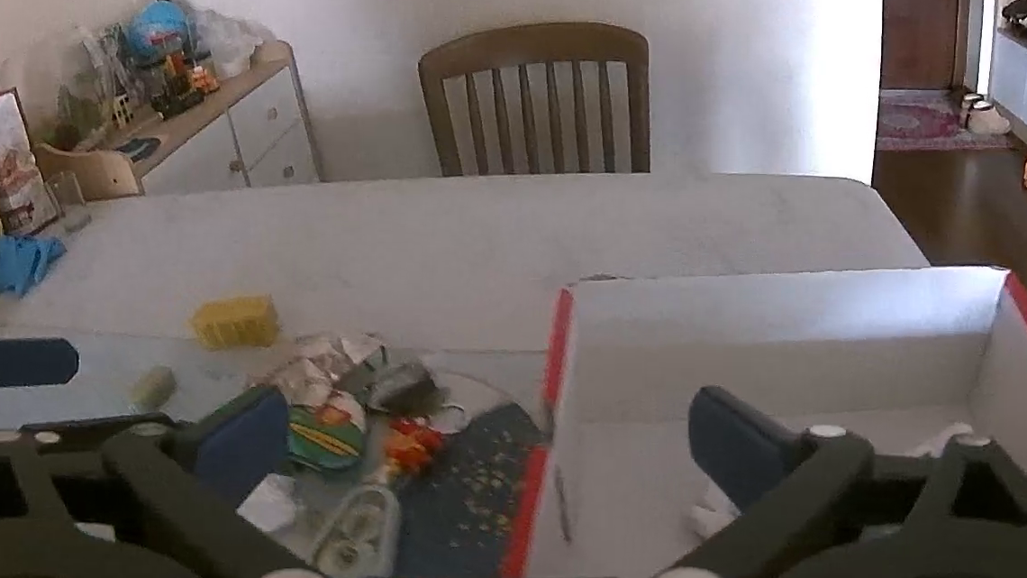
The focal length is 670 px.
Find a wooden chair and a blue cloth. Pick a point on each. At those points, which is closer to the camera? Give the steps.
Wooden chair: at (524, 100), depth ~ 134.8 cm
Blue cloth: at (13, 263), depth ~ 70.5 cm
Comparison: 70.5 < 134.8
Closer: blue cloth
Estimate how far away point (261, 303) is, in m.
0.549
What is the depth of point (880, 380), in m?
0.367
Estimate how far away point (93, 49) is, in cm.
112.0
